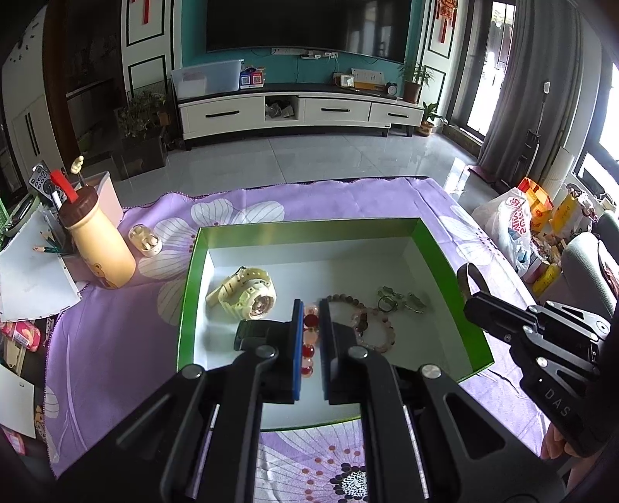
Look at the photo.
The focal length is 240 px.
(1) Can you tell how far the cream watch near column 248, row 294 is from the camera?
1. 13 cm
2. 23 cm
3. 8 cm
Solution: 2
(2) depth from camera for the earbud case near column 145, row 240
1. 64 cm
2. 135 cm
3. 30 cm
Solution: 3
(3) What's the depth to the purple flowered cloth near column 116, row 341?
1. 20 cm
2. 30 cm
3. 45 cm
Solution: 1
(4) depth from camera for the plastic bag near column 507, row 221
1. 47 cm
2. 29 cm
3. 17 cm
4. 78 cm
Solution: 4
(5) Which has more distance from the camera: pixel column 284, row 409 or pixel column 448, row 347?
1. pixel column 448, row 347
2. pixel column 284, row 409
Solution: 1
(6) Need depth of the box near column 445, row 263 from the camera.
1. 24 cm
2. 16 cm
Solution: 1
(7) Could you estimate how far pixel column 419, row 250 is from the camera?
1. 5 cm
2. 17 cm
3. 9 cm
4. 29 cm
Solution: 4
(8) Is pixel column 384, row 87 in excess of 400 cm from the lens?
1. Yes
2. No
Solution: 2
